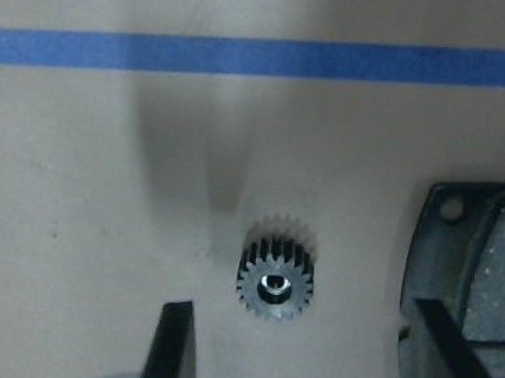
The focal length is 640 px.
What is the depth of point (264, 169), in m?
0.177
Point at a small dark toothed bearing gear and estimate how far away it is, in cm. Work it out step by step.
Location: (273, 281)
Endpoints: (237, 277), (313, 277)
Size in pixels = 313 − 237 = 76 px
Actual size ≈ 2.1 cm
Depth = focal length × actual size ÷ size in pixels = 640 × 2.1 ÷ 76 = 17.7 cm
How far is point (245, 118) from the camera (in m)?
0.173
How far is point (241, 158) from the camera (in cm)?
17.7
